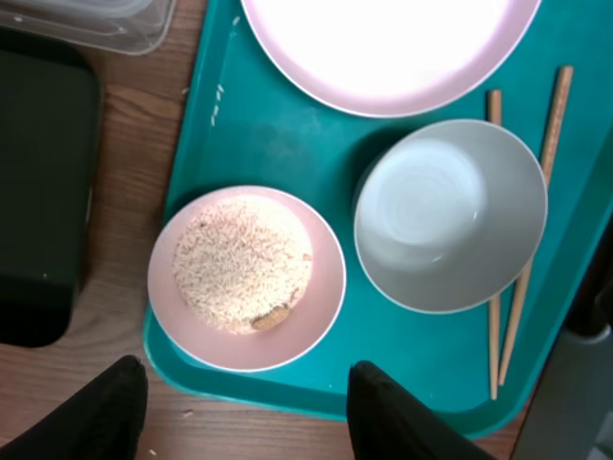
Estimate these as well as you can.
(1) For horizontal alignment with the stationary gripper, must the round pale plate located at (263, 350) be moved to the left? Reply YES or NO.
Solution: YES
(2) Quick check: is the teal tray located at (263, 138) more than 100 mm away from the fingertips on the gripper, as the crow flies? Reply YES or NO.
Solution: YES
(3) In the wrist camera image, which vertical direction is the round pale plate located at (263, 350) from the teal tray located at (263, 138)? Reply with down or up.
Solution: down
